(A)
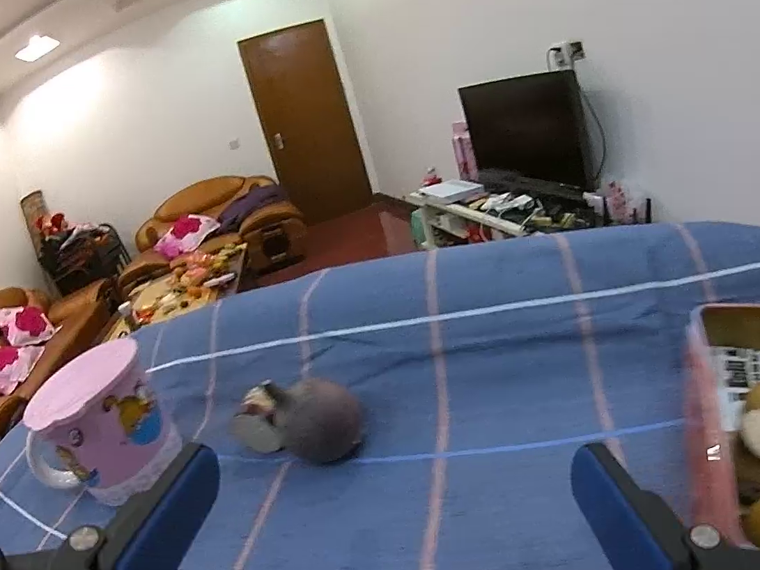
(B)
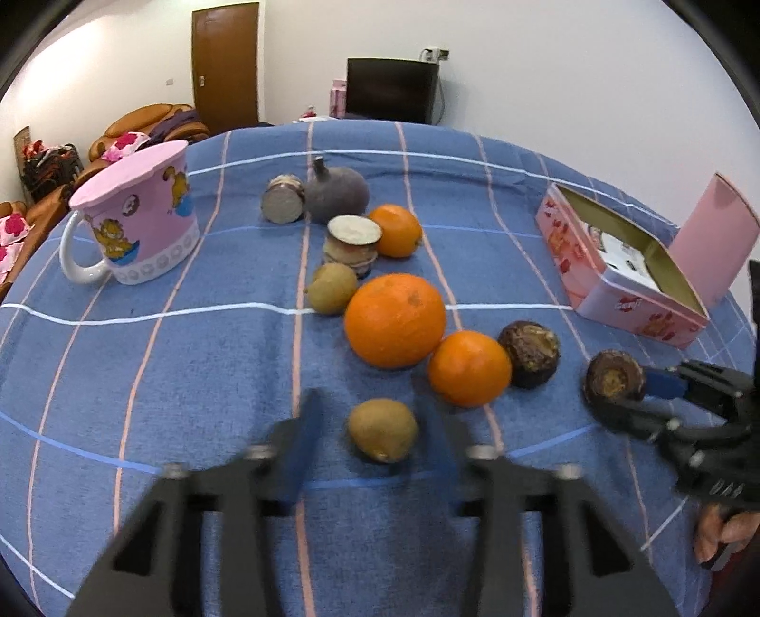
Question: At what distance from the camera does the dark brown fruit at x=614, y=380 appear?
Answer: 11.9 cm

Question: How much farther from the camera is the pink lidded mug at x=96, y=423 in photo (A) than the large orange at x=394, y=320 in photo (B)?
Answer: 9.0 cm

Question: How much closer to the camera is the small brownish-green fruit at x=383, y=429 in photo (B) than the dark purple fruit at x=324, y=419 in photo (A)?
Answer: 11.5 cm

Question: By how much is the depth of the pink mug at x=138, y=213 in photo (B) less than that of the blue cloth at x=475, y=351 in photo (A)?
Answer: 12.0 cm

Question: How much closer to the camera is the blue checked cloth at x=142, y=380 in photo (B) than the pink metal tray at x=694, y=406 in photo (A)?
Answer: 5.0 cm

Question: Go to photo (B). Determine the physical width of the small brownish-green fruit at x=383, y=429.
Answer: 2.7 cm

